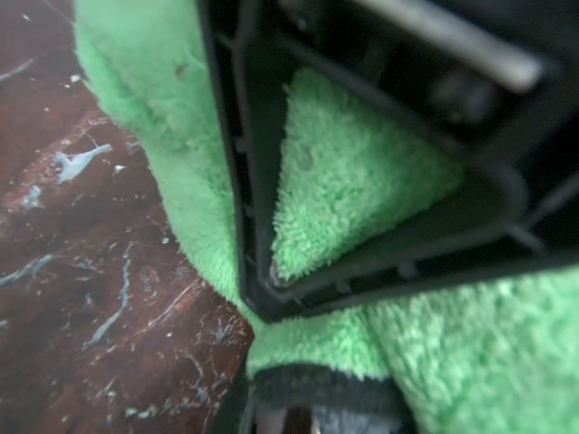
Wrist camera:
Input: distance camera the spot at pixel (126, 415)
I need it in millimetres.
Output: 84 millimetres
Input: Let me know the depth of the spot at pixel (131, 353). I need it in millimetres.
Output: 91 millimetres
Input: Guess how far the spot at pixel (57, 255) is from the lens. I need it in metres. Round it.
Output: 0.10 metres
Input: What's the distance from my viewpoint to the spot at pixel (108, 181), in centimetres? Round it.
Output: 11 centimetres
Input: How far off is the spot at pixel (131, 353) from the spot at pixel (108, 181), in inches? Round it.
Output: 3 inches
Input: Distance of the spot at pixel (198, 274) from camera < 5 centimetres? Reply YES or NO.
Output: NO
